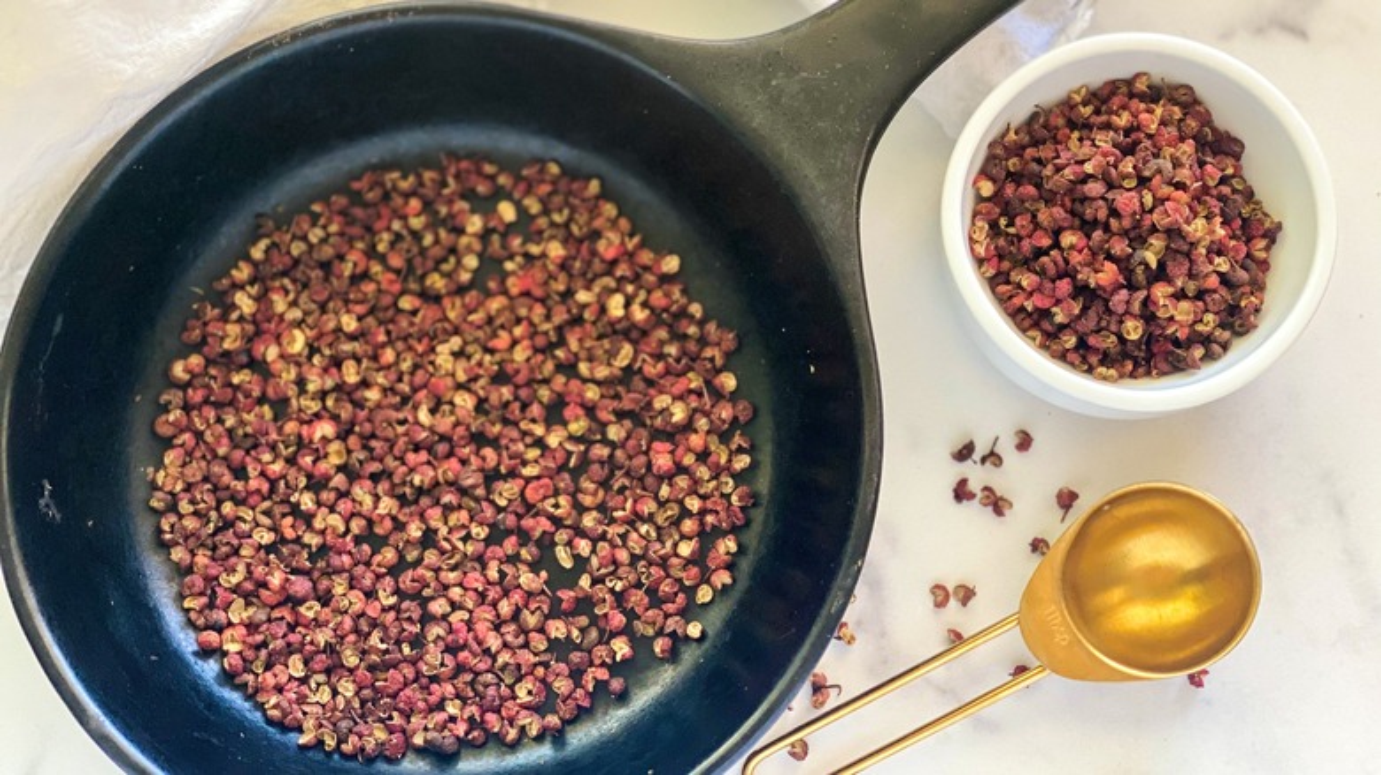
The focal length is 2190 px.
will need to grip the bowl rim at pixel (1135, 390), how wide is it
[inches] Just the number. -> 3.3
Estimate the pile of peppercorns in skillet at pixel (447, 460)'s real width, not how big it looks in the image. [inches] Just the number. -> 5.2
Depth estimate for the pile of peppercorns in skillet at pixel (447, 460), please. [inches] Just the number. -> 19.4
the depth at the white ceramic bowl at pixel (1263, 168), in inches? Just the number. -> 18.9
how wide the white ceramic bowl at pixel (1263, 168) is, in inches? Just the number. -> 3.2
